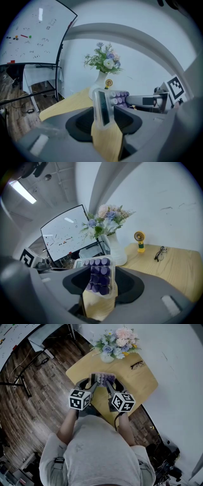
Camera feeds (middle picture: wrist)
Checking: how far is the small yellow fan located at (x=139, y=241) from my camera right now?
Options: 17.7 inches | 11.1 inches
11.1 inches
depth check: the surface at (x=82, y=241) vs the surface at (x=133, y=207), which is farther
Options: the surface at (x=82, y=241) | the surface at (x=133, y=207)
the surface at (x=82, y=241)
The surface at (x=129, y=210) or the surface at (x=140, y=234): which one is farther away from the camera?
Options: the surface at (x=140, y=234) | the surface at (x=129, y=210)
the surface at (x=129, y=210)
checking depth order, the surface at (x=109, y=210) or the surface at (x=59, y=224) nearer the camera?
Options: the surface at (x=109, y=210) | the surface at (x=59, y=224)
the surface at (x=109, y=210)
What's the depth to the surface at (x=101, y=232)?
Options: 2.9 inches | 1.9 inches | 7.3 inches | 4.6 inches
7.3 inches
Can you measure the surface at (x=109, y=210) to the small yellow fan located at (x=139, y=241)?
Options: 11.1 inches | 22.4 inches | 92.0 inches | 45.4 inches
11.1 inches
